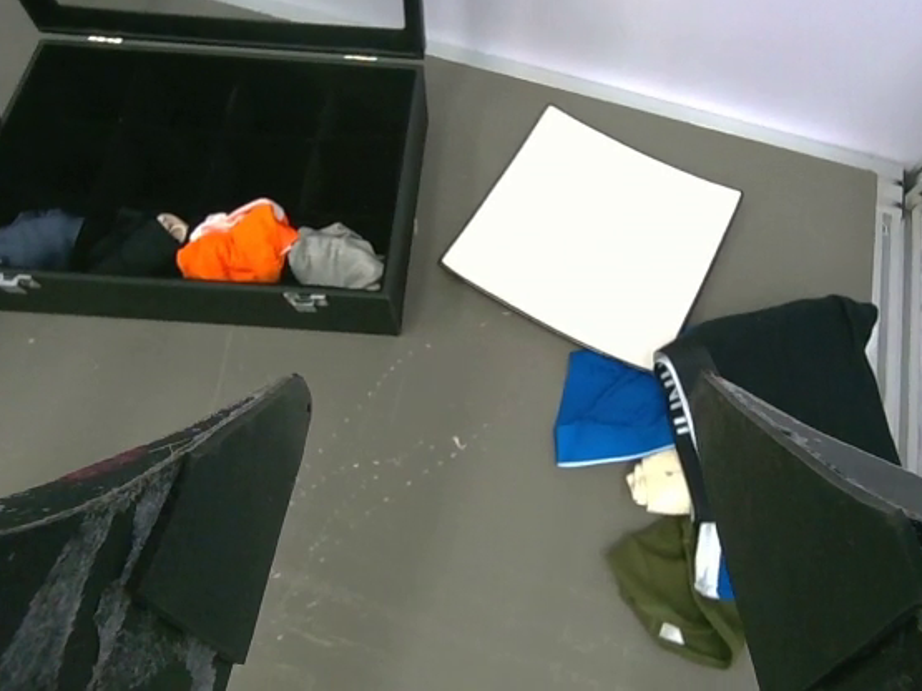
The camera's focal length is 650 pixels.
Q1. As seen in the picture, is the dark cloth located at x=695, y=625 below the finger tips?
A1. yes

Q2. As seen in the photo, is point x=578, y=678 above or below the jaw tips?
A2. below

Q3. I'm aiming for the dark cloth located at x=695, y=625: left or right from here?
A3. right

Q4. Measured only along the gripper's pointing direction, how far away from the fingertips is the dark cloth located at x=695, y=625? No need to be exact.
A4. ~4 cm

